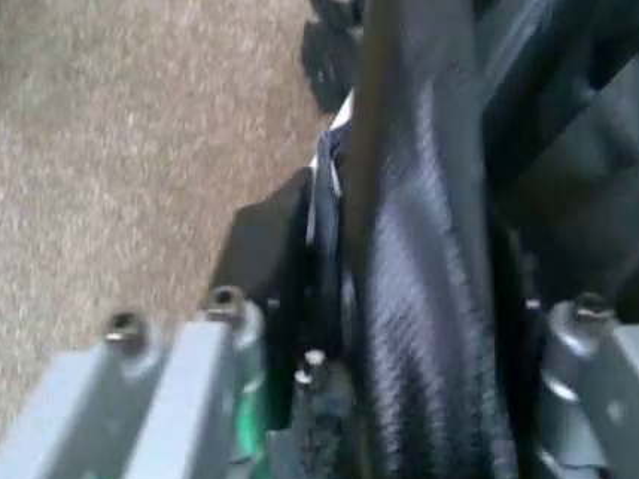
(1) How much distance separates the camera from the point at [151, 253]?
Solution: Approximately 0.327 meters.
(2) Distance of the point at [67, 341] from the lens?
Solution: Roughly 0.303 meters.
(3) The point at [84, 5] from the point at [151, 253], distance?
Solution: It comes to 0.139 meters.
